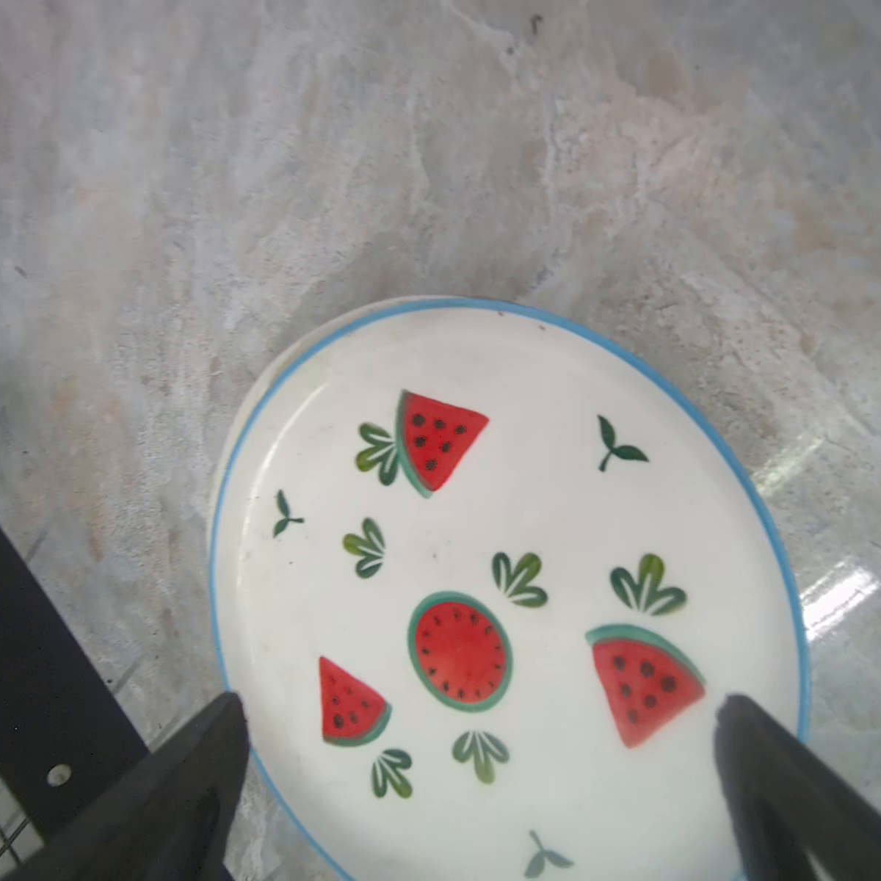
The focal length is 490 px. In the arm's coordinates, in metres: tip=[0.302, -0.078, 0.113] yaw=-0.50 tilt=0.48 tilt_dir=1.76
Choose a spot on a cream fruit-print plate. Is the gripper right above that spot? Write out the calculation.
Cream fruit-print plate: pixel (502, 582)
Spot straight below the gripper: (546, 578)
Offset right in the image ≈ -0.016 m
Offset up in the image ≈ -0.003 m
Image right, in the arm's axes = (cos(yaw), sin(yaw)) = (cos(-0.50), sin(-0.50)) = (0.878, -0.479)
Image up, in the arm's axes = (-sin(yaw), cos(yaw)) = (0.479, 0.878)
Move = offset right * image right + offset up * image up = -0.016 * (0.878, -0.479) + (-0.003) * (0.479, 0.878) = (-0.015, 0.005) m
Goal = tip + move = (0.302, -0.078) + (-0.015, 0.005) = (0.287, -0.073) m
Length of the move = sqrt((-0.015)^2 + 0.005^2) = 0.016 m
Lined up (within 0.02 m)? 0.016 < 0.02, so yes
